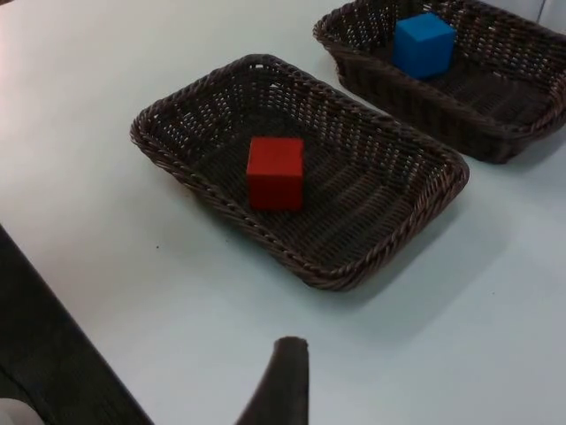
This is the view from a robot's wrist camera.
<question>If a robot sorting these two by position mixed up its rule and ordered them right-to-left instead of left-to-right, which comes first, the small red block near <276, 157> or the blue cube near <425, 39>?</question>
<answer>the blue cube</answer>
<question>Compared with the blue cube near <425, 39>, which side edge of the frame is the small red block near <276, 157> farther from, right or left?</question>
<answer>right</answer>
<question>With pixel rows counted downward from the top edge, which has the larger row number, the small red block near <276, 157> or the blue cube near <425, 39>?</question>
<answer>the small red block</answer>
